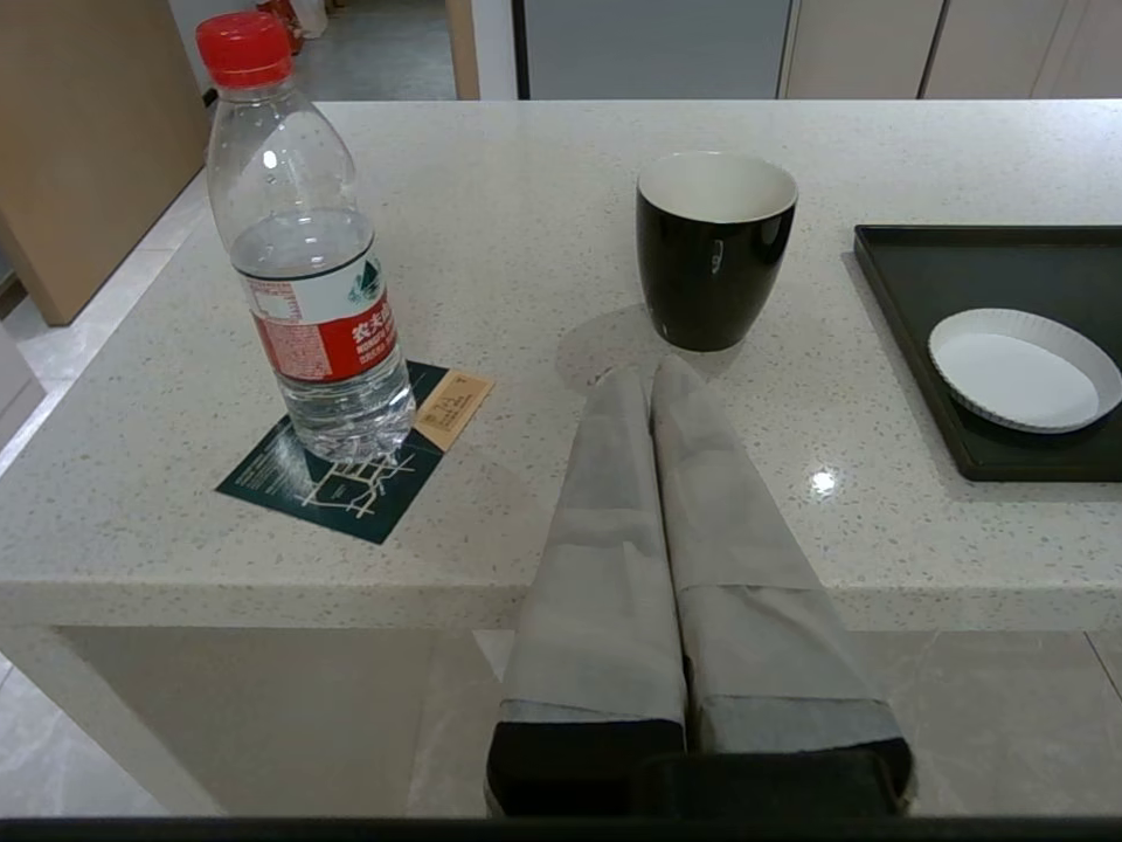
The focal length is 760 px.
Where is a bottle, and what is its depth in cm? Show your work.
Location: (292, 226)
Edge pixels: (230, 257), (366, 217)
Size in pixels = √((366 - 230)² + (257 - 217)²) = 142 px
Physical size ≈ 5.9 cm
Distance = focal length × physical size / size in pixels = 760 × 5.9 / 142 = 31.6 cm
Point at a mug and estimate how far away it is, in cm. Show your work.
Location: (719, 197)
Edge pixels: (717, 152), (717, 350)
Size in pixels = 350 - 152 = 198 px
Physical size ≈ 12.3 cm
Distance = focal length × physical size / size in pixels = 760 × 12.3 / 198 = 47.2 cm
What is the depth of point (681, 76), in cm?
188.8
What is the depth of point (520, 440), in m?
0.422
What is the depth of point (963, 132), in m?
0.735
